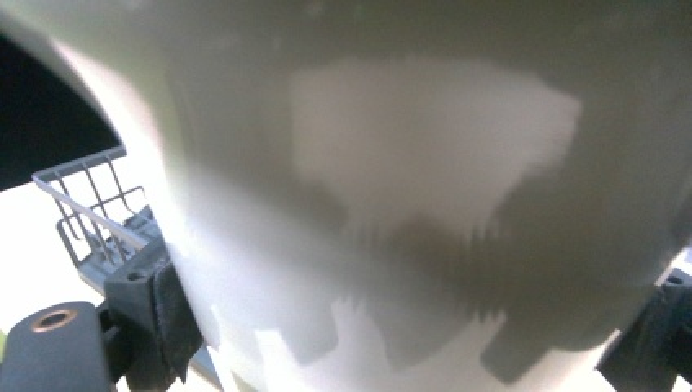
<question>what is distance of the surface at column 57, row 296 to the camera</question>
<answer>I'd estimate 302 millimeters.</answer>
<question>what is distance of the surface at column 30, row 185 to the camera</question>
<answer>I'd estimate 464 millimeters.</answer>
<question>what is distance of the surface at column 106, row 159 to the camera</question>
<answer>I'd estimate 306 millimeters.</answer>
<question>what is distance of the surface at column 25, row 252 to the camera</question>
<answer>I'd estimate 352 millimeters.</answer>
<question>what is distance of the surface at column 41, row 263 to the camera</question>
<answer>I'd estimate 338 millimeters.</answer>
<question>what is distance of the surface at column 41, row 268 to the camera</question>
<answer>I'd estimate 332 millimeters.</answer>
